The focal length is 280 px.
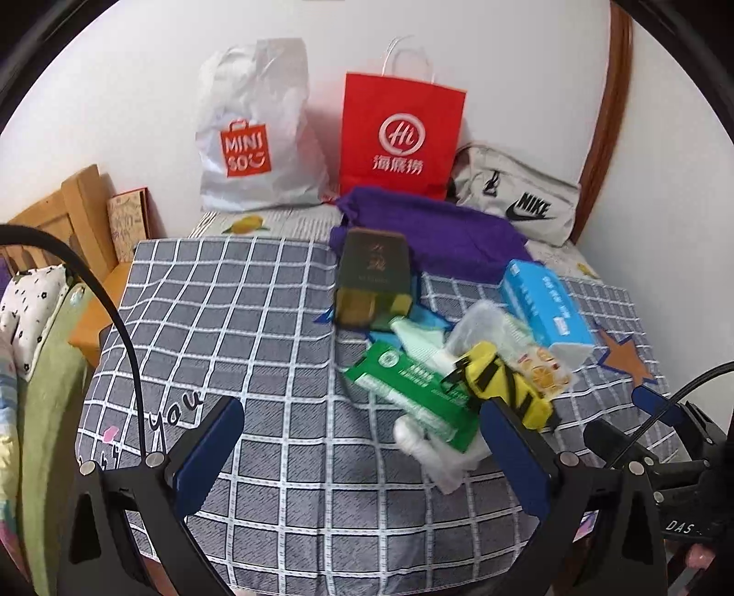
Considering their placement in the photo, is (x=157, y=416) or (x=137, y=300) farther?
(x=137, y=300)

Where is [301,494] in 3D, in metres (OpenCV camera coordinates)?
(-0.049, 0.141, 0.191)

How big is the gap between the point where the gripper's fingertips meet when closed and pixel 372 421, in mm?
128

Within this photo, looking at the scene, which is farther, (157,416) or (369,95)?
(369,95)

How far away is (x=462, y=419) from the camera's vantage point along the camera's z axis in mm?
209

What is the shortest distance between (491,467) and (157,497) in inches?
10.29

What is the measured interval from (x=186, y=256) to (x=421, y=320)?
1.151ft

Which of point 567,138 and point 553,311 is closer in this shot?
point 553,311

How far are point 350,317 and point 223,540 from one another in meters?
0.256

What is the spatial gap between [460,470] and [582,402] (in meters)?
0.207

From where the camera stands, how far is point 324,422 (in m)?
0.233

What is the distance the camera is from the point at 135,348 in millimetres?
248

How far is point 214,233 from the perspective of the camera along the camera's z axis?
1.406 feet

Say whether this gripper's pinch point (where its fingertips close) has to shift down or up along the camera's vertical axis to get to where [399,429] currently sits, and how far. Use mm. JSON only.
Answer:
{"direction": "down", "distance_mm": 58}

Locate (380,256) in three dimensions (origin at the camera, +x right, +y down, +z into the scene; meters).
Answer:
(0.021, -0.071, 0.313)

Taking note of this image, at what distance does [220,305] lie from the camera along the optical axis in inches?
12.53

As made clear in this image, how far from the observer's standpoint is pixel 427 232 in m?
0.484

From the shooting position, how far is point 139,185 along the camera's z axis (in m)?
0.544

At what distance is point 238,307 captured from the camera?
31.9cm

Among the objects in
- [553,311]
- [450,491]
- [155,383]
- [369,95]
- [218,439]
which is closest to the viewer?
[218,439]

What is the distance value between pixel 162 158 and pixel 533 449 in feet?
2.824

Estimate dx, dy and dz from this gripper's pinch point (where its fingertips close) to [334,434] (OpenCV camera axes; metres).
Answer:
(-0.024, 0.064, 0.095)

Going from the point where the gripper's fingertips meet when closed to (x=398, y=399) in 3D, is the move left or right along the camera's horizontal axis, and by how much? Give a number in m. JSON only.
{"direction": "right", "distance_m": 0.031}

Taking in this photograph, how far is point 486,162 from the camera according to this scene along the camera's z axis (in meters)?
0.496

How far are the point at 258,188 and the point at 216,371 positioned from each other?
341 mm

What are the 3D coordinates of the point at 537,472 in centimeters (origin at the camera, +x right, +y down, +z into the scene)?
(5.1, 4.5, 6.1)

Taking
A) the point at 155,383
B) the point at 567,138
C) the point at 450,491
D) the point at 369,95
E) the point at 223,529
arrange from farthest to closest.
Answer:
the point at 567,138 > the point at 369,95 > the point at 155,383 > the point at 450,491 > the point at 223,529
